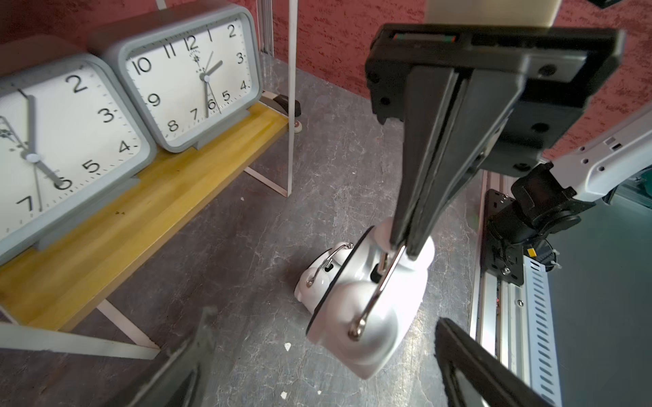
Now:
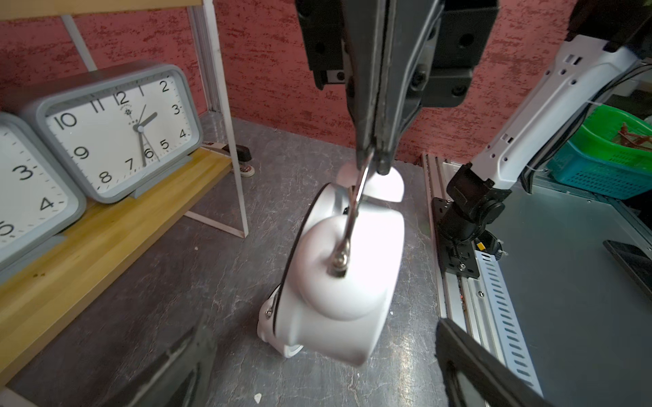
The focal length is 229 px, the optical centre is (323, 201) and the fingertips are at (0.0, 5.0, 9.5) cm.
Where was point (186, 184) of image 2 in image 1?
[243, 142]
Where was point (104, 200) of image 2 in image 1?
[171, 149]
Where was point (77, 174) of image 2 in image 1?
[150, 120]
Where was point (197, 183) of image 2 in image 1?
[253, 142]
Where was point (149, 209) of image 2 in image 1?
[210, 163]
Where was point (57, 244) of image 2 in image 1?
[133, 186]
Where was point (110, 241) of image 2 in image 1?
[176, 191]
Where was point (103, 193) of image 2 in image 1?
[170, 141]
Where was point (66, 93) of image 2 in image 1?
[144, 37]
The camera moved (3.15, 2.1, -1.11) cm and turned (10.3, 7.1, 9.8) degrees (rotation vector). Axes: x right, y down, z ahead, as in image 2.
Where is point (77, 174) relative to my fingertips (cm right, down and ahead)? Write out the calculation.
Same point in image 1: (150, 120)
Lens distortion: small
Without the rotation = (150, 120) rotated by (-10.3, -7.1, -9.8) degrees = (99, 192)
Parallax in x = 99 − 77 = 22 px
Pixels from centre = 99 − 323 = -224 px
Depth = (focal length × move right − pixels from centre × move ahead) / parallax = (229 × 3.15 − (-224) × (-1.11)) / 22 = (721.35 − 248.64) / 22 = 472.71 / 22 = 21.5 cm
Right of the camera = (x − centre x) × depth / focal length = (77 − 323) × 21.5 / 229 = -23.1 cm
Down from the camera = (y − centre y) × depth / focal length = (174 − 201) × 21.5 / 229 = -2.5 cm
Offset = (right, down, depth) − fingertips = (-23.1, -2.5, 21.5) − (0.0, 5.0, 9.5) = (-23.1, -7.5, 12.0) cm
Between the fingers? no
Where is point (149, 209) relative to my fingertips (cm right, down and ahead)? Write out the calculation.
Same point in image 1: (210, 163)
Lens distortion: small
Without the rotation = (210, 163) rotated by (-10.3, -7.1, -9.8) degrees = (171, 227)
Parallax in x = 171 − 149 = 22 px
Pixels from centre = 171 − 323 = -152 px
Depth = (focal length × move right − pixels from centre × move ahead) / parallax = (229 × 3.15 − (-152) × (-1.11)) / 22 = (721.35 − 168.72) / 22 = 552.63 / 22 = 25.1 cm
Right of the camera ≈ -19.1 cm
Down from the camera ≈ 0.7 cm
Offset = (right, down, depth) − fingertips = (-19.1, 0.7, 25.1) − (0.0, 5.0, 9.5) = (-19.1, -4.3, 15.6) cm
Between the fingers? no
